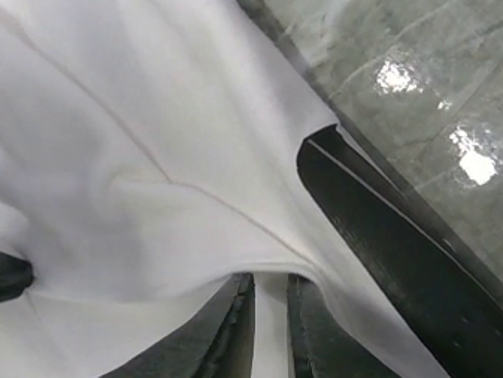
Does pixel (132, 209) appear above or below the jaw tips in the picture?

above

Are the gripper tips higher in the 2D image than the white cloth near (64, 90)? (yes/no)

no

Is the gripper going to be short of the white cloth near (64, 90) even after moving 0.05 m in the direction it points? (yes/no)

yes

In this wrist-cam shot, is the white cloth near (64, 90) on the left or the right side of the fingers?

left

